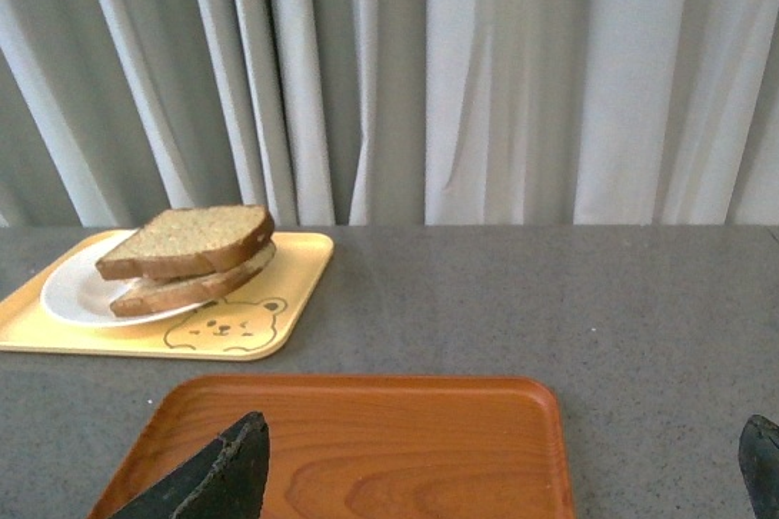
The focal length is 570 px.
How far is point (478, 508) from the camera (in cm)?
36.8
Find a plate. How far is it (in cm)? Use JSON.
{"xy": [77, 296], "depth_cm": 56.8}
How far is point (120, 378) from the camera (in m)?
0.488
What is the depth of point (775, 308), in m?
0.551
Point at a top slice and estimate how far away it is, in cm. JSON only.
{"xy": [189, 242], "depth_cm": 52.6}
